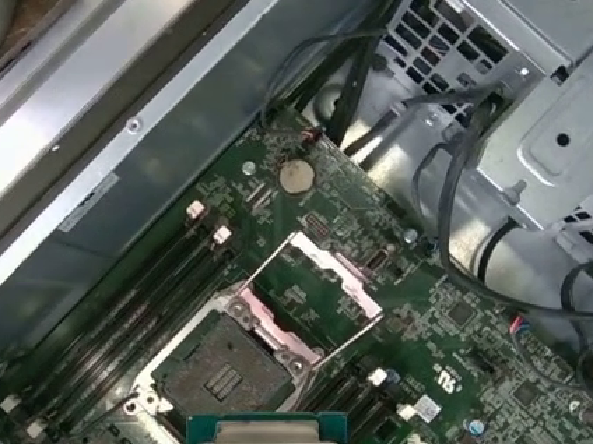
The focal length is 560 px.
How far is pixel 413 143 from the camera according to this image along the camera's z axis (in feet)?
1.154

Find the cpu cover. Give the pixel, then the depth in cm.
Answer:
(319, 286), 32.1 cm

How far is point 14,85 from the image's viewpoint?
0.341 m

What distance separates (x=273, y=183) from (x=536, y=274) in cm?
16.8

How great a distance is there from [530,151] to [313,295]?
13.3 cm

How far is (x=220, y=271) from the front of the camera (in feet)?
1.025

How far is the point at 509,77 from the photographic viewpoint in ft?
0.918

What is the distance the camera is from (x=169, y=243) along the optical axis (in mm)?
311

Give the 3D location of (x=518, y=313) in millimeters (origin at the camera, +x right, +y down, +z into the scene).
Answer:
(120, 51, 314)

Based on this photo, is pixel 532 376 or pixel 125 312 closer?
pixel 125 312

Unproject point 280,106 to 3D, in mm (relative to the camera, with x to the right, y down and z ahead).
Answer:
(-10, -67, 331)

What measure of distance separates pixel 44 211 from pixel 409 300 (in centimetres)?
21.9

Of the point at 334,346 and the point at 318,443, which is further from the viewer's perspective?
the point at 334,346

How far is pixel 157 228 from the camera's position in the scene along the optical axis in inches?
12.37

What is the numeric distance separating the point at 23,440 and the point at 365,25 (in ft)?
1.017

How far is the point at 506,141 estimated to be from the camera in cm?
25.5

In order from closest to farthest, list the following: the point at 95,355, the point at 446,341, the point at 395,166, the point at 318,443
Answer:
the point at 318,443 < the point at 95,355 < the point at 446,341 < the point at 395,166

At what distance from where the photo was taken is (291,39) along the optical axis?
27.4cm
